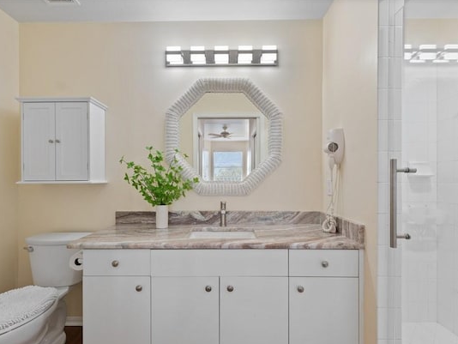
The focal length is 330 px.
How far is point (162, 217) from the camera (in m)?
2.354
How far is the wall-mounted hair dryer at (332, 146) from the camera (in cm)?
208.8
